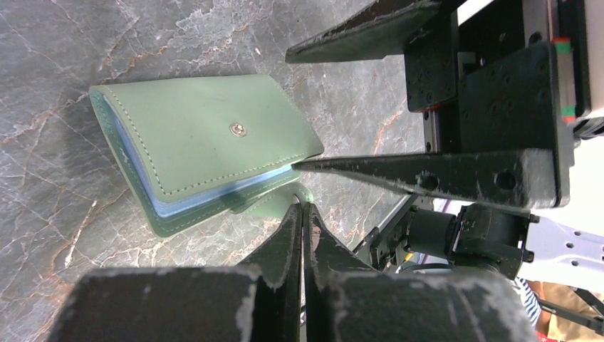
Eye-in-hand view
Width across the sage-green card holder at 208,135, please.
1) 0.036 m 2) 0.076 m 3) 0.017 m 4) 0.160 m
2
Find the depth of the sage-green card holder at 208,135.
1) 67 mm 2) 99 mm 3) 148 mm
3
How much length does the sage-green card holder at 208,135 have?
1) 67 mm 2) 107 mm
2
